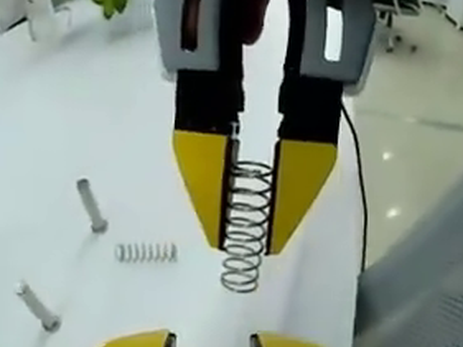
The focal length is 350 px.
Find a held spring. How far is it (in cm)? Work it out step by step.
Location: (246, 234)
Endpoints: (226, 224), (267, 228)
Span in the image = sqrt((267 - 226)^2 + (228 - 224)^2) = 41 px
Actual span: about 1.6 cm
Distance from the camera = focal length * actual span / span in the image = 350 * 1.6 / 41 = 13.7 cm
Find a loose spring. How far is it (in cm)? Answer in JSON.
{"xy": [147, 252], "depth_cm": 29.4}
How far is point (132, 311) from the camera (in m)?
0.251
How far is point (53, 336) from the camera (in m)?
0.231
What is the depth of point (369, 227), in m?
1.344
